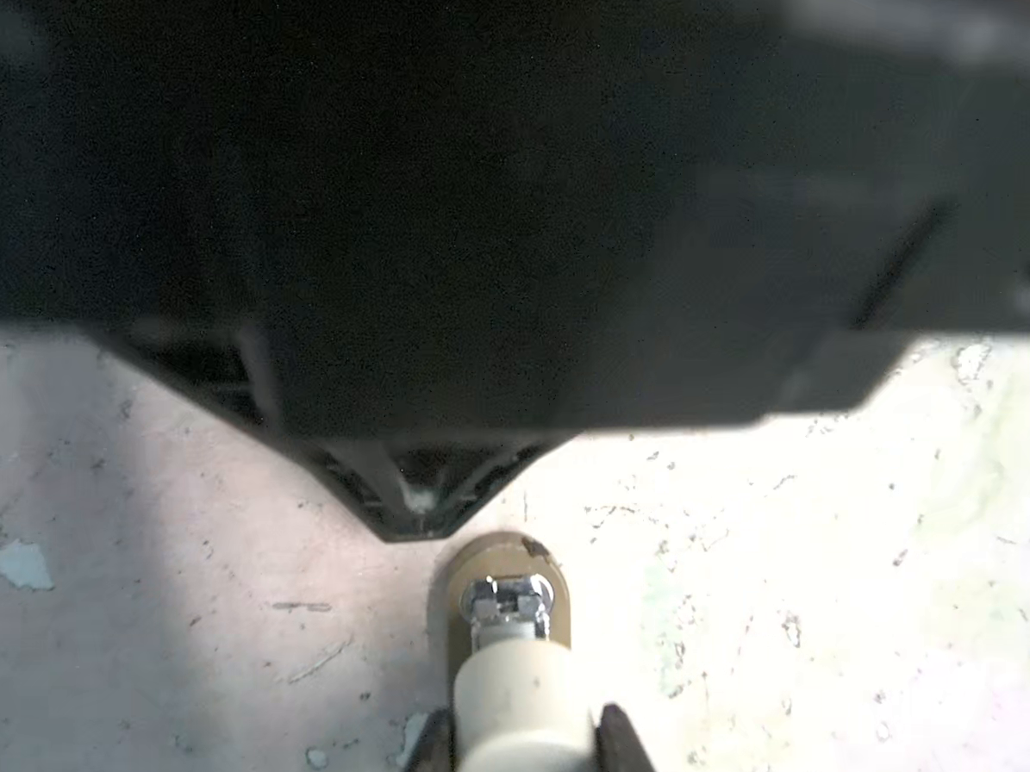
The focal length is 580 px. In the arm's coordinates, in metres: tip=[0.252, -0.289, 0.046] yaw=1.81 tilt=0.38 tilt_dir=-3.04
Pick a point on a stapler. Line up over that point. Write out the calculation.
Stapler: at (504, 604)
Where the gripper would land: (517, 735)
Gap right in the picture: about -0.002 m
Gap up in the picture: about 0.014 m
Picture right, in the arm's axes = (cos(yaw), sin(yaw)) = (cos(1.81), sin(1.81)) = (-0.237, 0.972)
Picture up, in the arm's axes = (-sin(yaw), cos(yaw)) = (-0.972, -0.237)
Move = gap right * picture right + gap up * picture up = -0.002 * (-0.237, 0.972) + 0.014 * (-0.972, -0.237) = (-0.013, -0.005) m
Goal = tip + move = (0.252, -0.289) + (-0.013, -0.005) = (0.239, -0.294) m
Distance to move = sqrt((-0.013)^2 + (-0.005)^2) = 0.014 m
Lined up before moving (within 0.02 m)? 0.014 < 0.02, so yes
